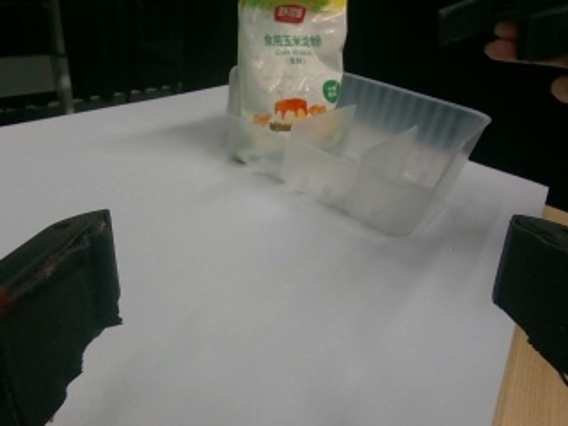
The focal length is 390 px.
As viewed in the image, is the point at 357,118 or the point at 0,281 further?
the point at 357,118

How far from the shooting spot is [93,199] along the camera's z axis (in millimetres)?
316

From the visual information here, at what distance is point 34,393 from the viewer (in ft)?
0.21

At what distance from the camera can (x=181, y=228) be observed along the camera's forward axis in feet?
0.99

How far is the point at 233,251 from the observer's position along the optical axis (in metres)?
0.29

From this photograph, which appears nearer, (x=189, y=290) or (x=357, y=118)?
(x=189, y=290)

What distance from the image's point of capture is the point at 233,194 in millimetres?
359

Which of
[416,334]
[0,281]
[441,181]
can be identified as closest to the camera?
[0,281]

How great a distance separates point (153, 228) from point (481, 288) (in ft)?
0.84

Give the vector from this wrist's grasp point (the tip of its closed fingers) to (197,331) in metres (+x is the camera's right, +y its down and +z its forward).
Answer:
(-0.055, 0.061, 0.107)

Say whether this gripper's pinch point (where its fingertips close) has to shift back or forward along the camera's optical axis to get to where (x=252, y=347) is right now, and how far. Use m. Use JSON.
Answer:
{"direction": "forward", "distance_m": 0.104}

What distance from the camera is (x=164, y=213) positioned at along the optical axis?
0.31m

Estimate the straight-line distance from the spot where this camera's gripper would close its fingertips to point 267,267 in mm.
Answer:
169

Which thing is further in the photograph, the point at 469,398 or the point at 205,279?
the point at 205,279

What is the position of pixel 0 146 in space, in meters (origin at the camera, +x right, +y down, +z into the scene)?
(-0.281, -0.066, 0.369)

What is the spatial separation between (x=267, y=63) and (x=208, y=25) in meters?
1.15

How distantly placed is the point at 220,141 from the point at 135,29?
2.24 m

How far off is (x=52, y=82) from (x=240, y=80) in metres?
1.60

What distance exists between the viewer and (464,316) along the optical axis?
26.7 cm

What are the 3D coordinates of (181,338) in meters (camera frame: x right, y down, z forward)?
(-0.058, 0.071, 0.216)

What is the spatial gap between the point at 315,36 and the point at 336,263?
0.822ft

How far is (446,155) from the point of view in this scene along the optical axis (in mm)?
404

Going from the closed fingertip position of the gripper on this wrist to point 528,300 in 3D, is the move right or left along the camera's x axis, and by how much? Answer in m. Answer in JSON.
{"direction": "right", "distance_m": 0.045}

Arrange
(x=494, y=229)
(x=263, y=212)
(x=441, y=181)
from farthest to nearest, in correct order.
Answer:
(x=494, y=229)
(x=263, y=212)
(x=441, y=181)

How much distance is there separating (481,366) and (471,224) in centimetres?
17.7

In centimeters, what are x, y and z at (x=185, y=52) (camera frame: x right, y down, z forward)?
(-39.0, -63.4, 150.2)

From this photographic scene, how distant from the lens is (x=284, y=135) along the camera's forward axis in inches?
14.21
